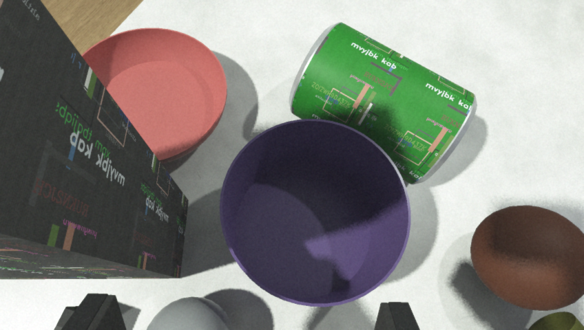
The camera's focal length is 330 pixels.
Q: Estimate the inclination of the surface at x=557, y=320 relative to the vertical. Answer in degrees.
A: 0 deg.
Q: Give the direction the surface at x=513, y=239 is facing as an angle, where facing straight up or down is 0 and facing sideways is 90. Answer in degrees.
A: 50 deg.
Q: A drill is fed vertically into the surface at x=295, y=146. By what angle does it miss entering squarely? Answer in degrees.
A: 87 deg.
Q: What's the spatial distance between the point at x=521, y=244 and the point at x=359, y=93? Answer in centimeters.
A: 12.9 centimetres.
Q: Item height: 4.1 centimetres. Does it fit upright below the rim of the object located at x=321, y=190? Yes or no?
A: Yes.
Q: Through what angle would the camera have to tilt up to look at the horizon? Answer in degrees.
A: 68 deg.
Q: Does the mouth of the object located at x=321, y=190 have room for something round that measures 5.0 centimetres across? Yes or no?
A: Yes.
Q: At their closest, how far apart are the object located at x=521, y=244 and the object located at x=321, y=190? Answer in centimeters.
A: 5.9 centimetres.
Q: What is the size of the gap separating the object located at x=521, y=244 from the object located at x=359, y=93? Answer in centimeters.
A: 4.6 centimetres.
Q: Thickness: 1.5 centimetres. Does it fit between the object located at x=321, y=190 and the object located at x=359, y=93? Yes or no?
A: No.
